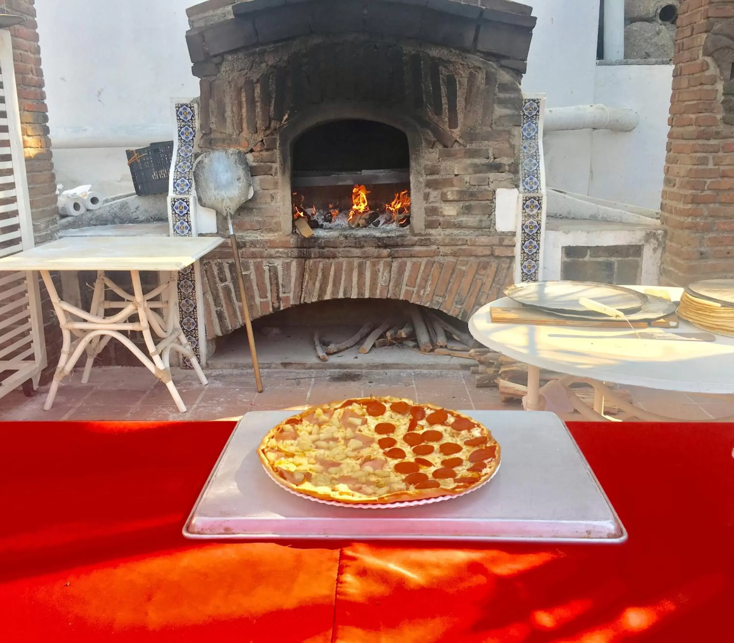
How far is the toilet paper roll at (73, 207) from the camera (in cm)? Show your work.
Endpoints: (58, 207), (85, 207)
Real size ~ 18.6 cm
Apparent size = 85 - 58 = 27 px
Focal length ~ 710 px
Distance from the camera = focal length * real size / apparent size = 710 * 18.6 / 27 = 489.1 cm
